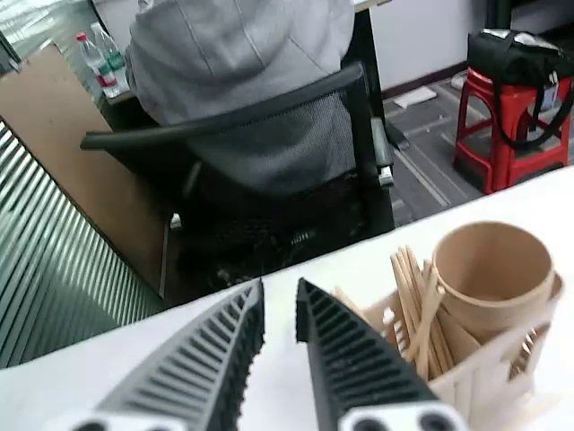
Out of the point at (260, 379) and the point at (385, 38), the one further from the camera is the point at (385, 38).
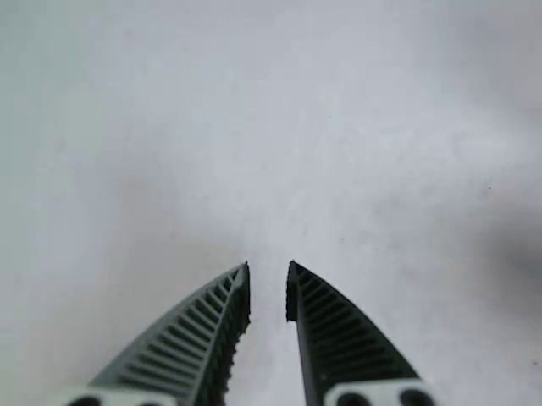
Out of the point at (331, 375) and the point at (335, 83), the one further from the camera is the point at (335, 83).
